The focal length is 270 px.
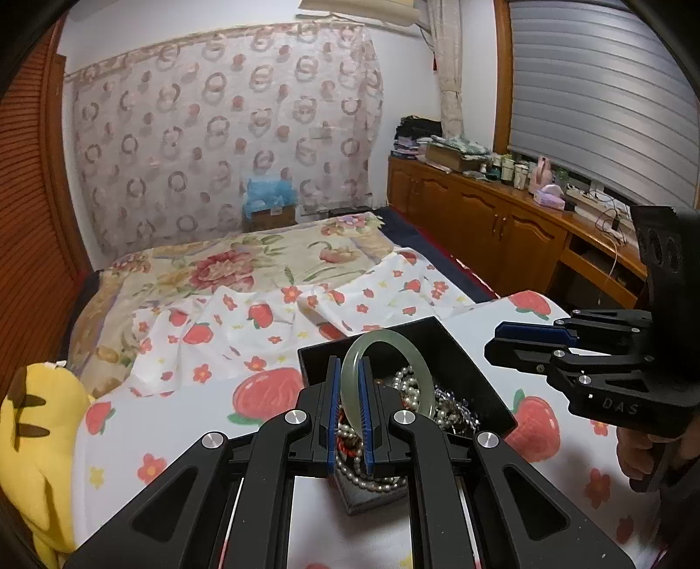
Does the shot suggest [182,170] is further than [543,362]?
Yes

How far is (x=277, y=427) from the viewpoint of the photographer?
2.82 inches

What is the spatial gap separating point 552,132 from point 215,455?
196.3 cm

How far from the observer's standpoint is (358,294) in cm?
78.1

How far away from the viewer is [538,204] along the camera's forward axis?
3.470 ft

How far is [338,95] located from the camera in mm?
1531

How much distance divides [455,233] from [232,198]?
153.8 centimetres

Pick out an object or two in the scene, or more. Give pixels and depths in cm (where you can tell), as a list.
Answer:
- grey window shutter (603, 96)
- long brown wooden cabinet (503, 223): 122.0 cm
- pale green round jade bangle (384, 345)
- yellow plush toy (38, 442)

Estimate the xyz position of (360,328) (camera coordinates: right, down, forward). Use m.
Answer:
(0.027, 0.076, 0.656)

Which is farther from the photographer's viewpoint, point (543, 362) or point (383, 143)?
point (383, 143)

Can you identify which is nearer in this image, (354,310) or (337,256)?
(354,310)

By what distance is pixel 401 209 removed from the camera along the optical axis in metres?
2.084

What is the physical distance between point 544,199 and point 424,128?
108.4cm

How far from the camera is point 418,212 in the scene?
1.880 m

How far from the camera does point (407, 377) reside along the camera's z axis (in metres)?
0.245

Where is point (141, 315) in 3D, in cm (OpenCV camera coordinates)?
(-66.2, 5.6, 66.3)

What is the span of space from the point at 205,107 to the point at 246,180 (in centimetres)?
64.3

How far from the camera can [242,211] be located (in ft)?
5.830
